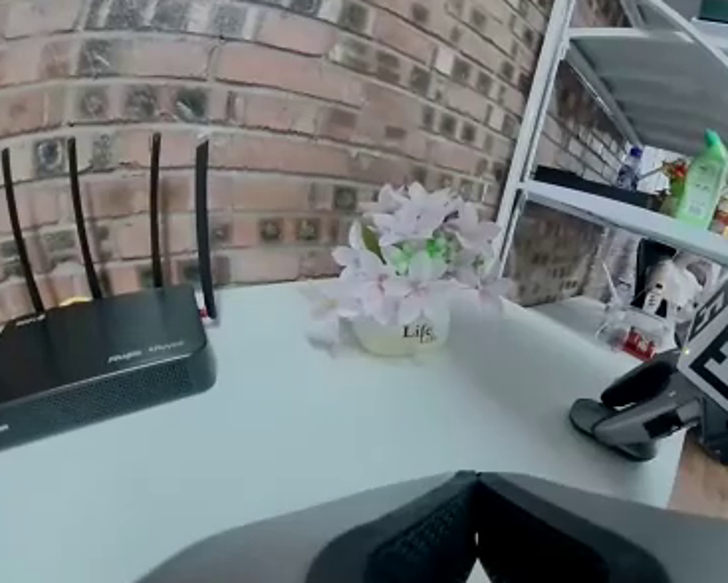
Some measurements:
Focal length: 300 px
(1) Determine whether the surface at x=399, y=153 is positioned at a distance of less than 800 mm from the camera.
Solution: Yes.
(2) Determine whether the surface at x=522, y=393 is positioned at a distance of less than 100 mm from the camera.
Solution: No.
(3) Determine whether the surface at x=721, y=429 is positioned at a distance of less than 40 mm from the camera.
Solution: No.
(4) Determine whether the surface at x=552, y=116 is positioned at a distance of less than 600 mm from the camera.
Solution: No.
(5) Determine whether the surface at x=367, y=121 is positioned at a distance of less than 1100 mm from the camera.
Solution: Yes.
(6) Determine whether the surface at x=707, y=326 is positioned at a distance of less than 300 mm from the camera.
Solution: Yes.
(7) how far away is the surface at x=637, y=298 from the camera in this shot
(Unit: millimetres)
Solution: 1327
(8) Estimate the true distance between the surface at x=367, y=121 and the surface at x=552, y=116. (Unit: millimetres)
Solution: 599
